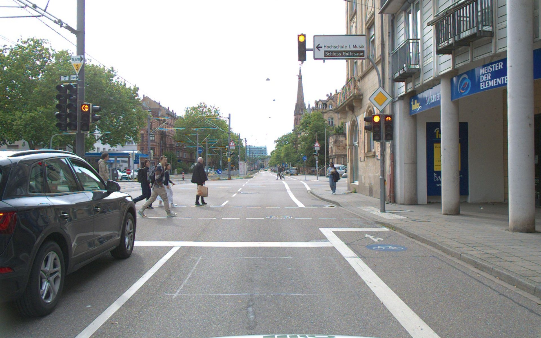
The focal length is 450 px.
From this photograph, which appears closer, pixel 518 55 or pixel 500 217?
pixel 518 55

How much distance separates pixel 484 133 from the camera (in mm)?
17201

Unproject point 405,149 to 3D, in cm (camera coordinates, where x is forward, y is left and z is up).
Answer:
(1711, -492, 59)

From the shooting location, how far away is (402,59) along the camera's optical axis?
50.2 feet

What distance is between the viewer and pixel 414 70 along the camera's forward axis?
1475cm

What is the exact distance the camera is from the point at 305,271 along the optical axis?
6567 mm

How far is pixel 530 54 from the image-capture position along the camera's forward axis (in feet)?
31.3

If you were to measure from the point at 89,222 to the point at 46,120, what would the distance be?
74.1 m

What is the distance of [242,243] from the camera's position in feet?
28.9

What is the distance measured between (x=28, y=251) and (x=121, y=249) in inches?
125

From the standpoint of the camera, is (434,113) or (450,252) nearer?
(450,252)

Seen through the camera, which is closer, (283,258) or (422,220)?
(283,258)

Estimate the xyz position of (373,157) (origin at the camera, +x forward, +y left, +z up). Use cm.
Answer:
(2045, -445, 38)

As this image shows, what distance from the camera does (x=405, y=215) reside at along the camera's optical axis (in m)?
13.5

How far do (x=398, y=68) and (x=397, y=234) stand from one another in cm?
735

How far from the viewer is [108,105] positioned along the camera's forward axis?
246 ft

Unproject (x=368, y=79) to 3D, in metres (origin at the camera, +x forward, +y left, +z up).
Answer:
(20.96, -4.33, 3.82)

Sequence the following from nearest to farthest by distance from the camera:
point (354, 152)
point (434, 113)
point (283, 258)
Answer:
point (283, 258), point (434, 113), point (354, 152)

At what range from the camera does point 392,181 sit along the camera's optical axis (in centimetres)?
1765

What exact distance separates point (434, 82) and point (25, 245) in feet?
46.4

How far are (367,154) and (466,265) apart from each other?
14.7 meters

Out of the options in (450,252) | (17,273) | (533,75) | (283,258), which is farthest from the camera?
(533,75)

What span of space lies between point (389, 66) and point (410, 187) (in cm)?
458
